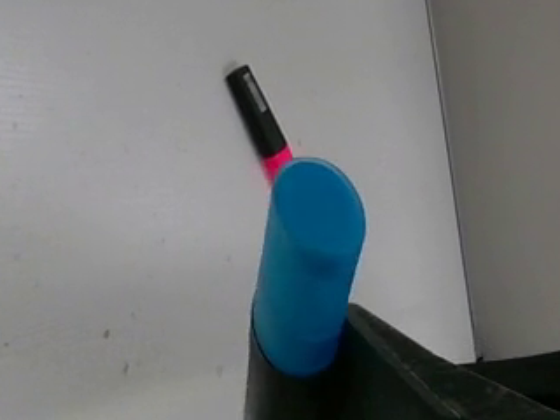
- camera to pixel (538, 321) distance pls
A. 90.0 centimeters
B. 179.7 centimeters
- A
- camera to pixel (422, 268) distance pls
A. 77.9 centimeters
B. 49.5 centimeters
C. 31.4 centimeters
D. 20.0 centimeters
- A
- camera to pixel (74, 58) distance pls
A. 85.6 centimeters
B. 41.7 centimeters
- B
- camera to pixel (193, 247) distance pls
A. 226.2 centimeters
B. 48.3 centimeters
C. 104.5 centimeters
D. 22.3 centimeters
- B
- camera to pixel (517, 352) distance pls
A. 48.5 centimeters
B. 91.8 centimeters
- B
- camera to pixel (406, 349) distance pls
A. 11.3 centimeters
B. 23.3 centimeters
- A
